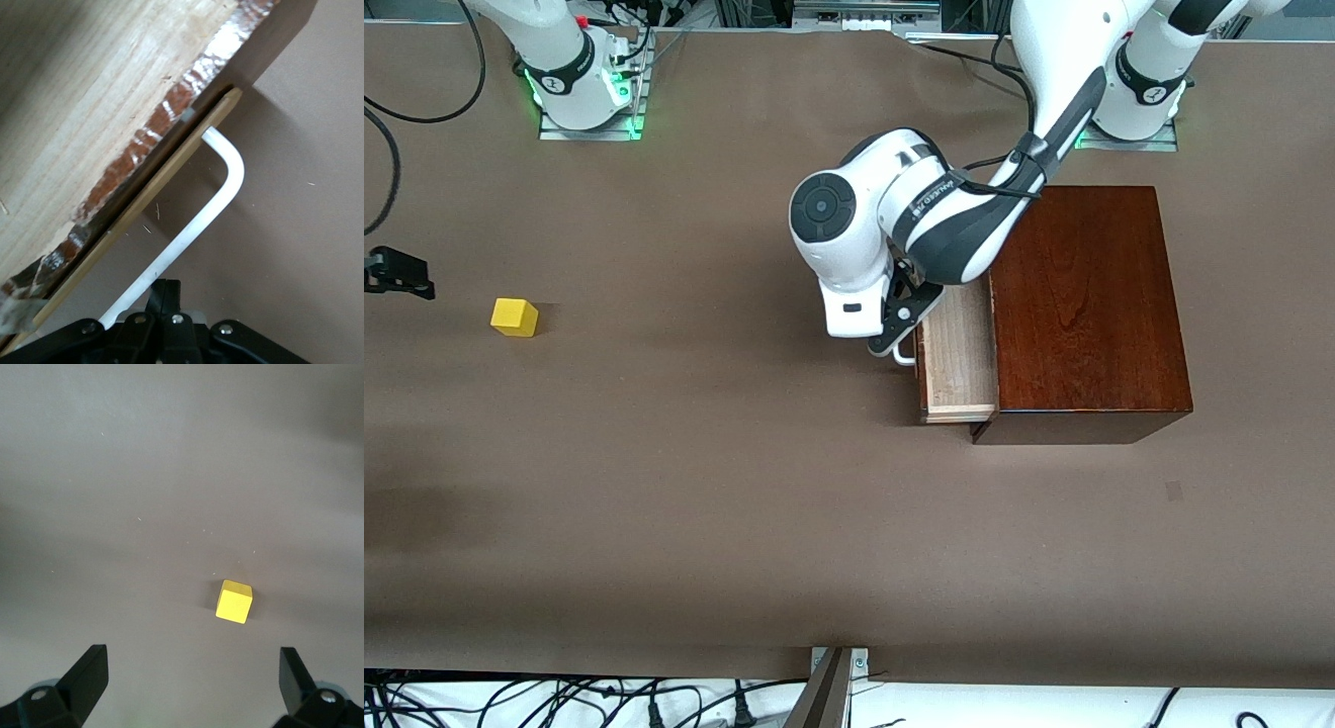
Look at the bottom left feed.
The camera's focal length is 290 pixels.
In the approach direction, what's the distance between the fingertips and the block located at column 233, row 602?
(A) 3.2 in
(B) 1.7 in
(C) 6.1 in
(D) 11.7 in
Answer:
D
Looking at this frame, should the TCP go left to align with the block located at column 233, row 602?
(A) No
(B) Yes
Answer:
A
